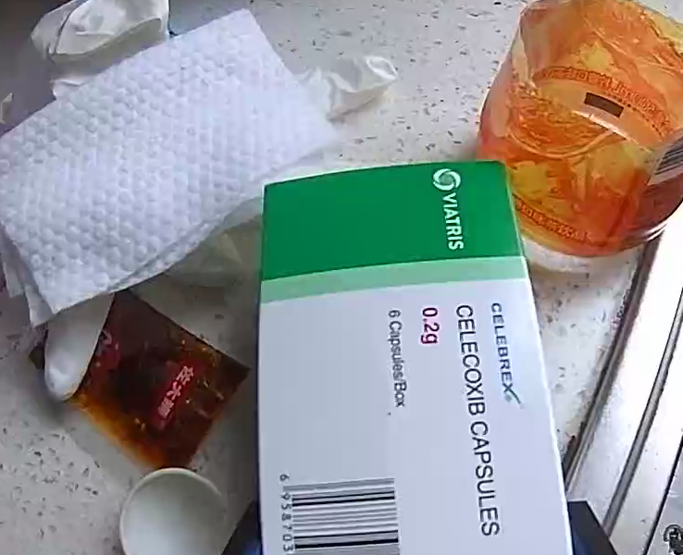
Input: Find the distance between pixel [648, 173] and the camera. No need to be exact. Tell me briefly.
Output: 12cm.
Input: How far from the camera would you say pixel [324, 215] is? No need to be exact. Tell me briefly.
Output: 12cm.
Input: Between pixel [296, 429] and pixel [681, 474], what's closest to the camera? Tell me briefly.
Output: Pixel [296, 429], I think.
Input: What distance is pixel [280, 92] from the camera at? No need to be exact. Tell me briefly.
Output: I'd say 16cm.
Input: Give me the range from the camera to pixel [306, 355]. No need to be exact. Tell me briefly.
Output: 11cm.
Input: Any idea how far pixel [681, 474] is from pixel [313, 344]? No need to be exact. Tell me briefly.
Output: That's roughly 31cm.
